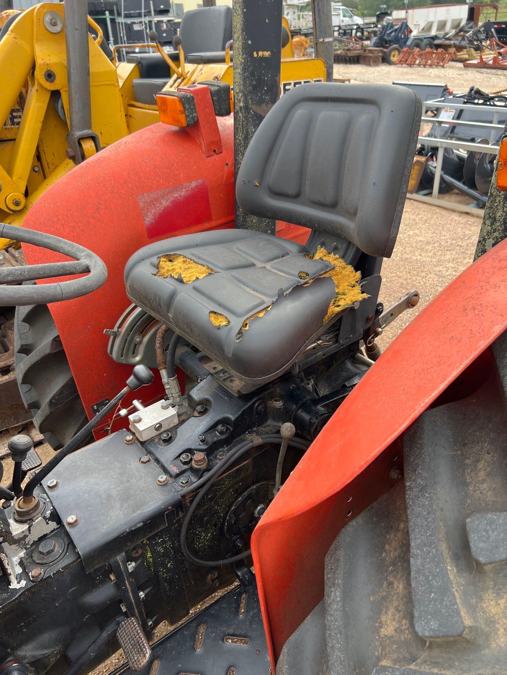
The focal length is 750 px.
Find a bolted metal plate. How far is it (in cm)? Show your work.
Pixel: (110, 497)
Opposite edges: (107, 561), (111, 434)
Apparent size = √((111 - 107)² + (561 - 434)²) = 127 px
Actual size ≈ 24.7 cm
Distance from the camera = focal length × actual size / apparent size = 750 × 24.7 / 127 = 145.9 cm
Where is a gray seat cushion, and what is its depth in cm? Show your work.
Pixel: (236, 296)
Opposite edges: (125, 270), (332, 320)
Apparent size = √((332 - 125)² + (320 - 270)²) = 213 px
Actual size ≈ 45.8 cm
Distance from the camera = focal length × actual size / apparent size = 750 × 45.8 / 213 = 161.3 cm
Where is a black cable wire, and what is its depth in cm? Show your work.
Pixel: (209, 482)
Opposite edges: (185, 557), (266, 435)
Apparent size = √((266 - 185)² + (557 - 435)²) = 146 px
Actual size ≈ 30.2 cm
Distance from the camera = focal length × actual size / apparent size = 750 × 30.2 / 146 = 155.1 cm
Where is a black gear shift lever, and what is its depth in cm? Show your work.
Pixel: (74, 442)
Opposite edges: (16, 511), (146, 368)
Apparent size = √((146 - 16)² + (511 - 368)²) = 193 px
Actual size ≈ 36.7 cm
Distance from the camera = focal length × actual size / apparent size = 750 × 36.7 / 193 = 142.6 cm
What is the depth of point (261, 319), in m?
1.517
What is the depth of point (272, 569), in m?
1.177
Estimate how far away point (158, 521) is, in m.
1.460
